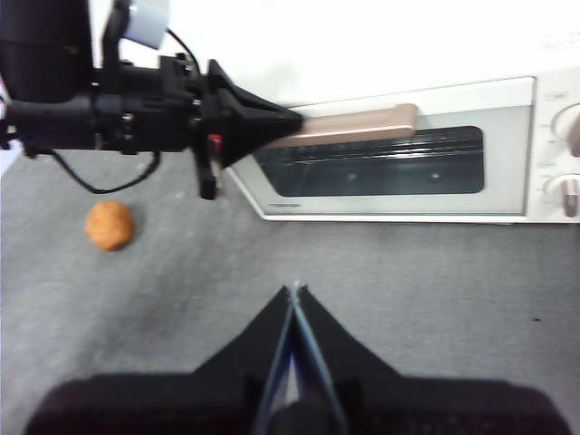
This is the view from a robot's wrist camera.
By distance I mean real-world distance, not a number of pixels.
distance from the spot at x=373, y=326 to the spot at x=380, y=323 is roughly 0.7 cm
Measured from the camera, the spot at x=320, y=119 is 35.1 cm away.
Between the spot at x=105, y=167 and the spot at x=236, y=77, the more distant from the lens is the spot at x=105, y=167.
The camera sees the spot at x=413, y=296 at a depth of 42.4 cm.
The distance between the camera and the spot at x=373, y=326 comes out to 41.9 cm.
